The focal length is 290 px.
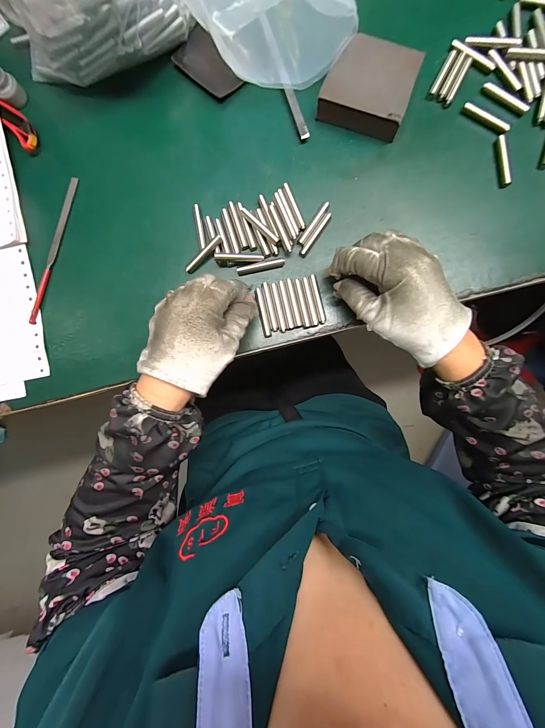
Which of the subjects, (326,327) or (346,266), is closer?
(346,266)

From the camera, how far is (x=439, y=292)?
22.6cm

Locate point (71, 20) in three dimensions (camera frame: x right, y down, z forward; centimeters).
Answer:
(-16.4, -27.9, 23.8)

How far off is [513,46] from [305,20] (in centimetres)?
20.3

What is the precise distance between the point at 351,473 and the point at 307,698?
5.59 inches

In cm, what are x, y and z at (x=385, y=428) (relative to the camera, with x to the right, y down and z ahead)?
(17.0, 9.7, 44.0)

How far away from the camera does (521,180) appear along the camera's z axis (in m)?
0.288

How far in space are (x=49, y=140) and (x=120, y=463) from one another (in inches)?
13.81

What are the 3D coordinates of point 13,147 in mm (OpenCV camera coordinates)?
(-270, -225, 305)

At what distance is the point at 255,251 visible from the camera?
0.295m

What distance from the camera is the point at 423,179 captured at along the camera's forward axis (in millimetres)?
295

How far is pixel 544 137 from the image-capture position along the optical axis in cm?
29.0

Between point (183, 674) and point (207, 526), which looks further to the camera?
point (207, 526)

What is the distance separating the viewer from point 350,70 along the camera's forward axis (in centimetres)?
27.3

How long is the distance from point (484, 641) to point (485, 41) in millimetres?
483

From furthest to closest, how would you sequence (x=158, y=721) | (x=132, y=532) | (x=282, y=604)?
(x=132, y=532)
(x=282, y=604)
(x=158, y=721)

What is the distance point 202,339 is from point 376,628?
20.8cm

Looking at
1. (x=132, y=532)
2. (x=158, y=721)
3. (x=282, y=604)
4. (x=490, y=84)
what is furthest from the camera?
(x=490, y=84)

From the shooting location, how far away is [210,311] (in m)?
0.229

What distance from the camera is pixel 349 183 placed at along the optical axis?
0.965 ft

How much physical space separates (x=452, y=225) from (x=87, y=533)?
43.6cm

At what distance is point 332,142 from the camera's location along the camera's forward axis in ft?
0.975
